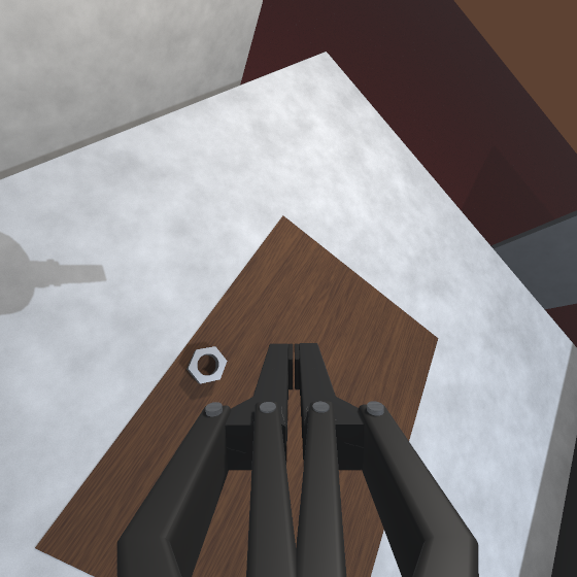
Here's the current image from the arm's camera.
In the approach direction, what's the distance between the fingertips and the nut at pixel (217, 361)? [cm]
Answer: about 19.5 centimeters
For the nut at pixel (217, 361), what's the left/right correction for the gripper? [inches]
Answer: left by 3.5 inches
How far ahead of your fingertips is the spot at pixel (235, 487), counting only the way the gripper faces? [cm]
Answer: about 15.2 centimeters
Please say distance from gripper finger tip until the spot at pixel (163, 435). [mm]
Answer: about 262 millimeters
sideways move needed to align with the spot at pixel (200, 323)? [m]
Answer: left by 0.117 meters
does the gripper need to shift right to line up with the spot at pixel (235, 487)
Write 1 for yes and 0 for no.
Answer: 0
